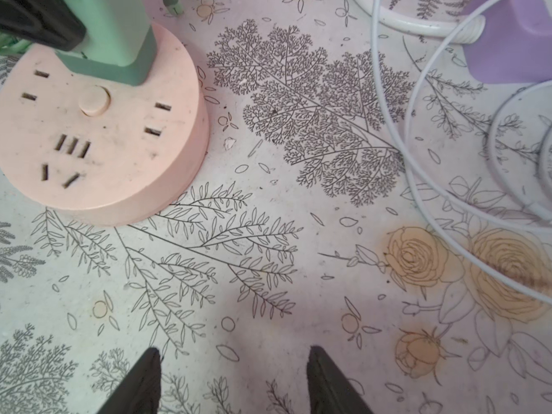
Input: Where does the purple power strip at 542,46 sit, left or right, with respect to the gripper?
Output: right
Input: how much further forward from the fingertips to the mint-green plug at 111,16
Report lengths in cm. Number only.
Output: 5.2
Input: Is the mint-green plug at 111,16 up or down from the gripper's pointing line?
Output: up
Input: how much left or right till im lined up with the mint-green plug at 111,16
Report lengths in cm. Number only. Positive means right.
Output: -4.0
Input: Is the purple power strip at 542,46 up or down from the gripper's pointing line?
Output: up
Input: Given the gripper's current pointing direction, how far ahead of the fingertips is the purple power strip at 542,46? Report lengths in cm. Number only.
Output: 8.6
